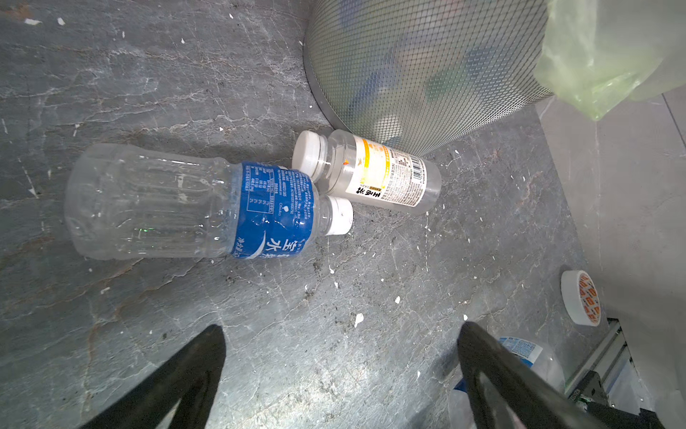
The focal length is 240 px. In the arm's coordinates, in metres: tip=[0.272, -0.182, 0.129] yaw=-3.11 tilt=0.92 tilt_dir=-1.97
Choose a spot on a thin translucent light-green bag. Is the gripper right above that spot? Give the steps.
Thin translucent light-green bag: pixel (613, 54)
Going straight down, the gripper lands at: (269, 318)
Offset right in the image ~ 0.116 m
Offset up in the image ~ 0.122 m
Image right, in the arm's axes = (cos(yaw), sin(yaw)) = (cos(-3.11), sin(-3.11)) = (-1.000, -0.032)
Image up, in the arm's axes = (-sin(yaw), cos(yaw)) = (0.032, -1.000)
Move = offset right * image right + offset up * image up = 0.116 * (-1.000, -0.032) + 0.122 * (0.032, -1.000) = (-0.112, -0.126) m
New position = tip + move = (0.272, -0.182) + (-0.112, -0.126) = (0.160, -0.308) m
Length of the move = sqrt((-0.112)**2 + (-0.126)**2) = 0.169 m
Lined up (within 0.02 m)? 0.169 >= 0.02, so no
